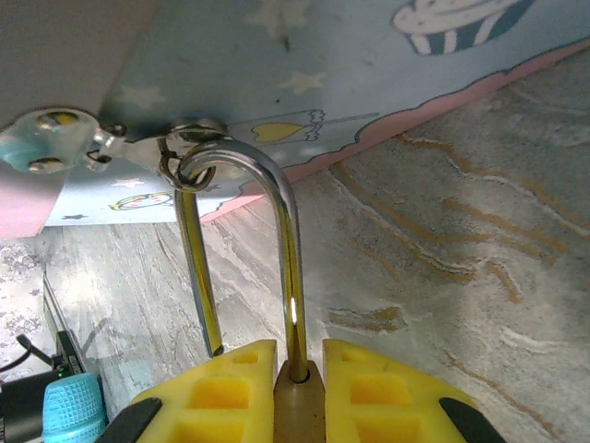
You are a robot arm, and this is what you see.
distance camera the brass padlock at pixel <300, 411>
70mm
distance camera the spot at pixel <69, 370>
400mm
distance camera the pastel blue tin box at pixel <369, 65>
49mm
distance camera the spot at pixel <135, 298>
234mm
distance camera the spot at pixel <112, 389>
292mm
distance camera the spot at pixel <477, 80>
60mm
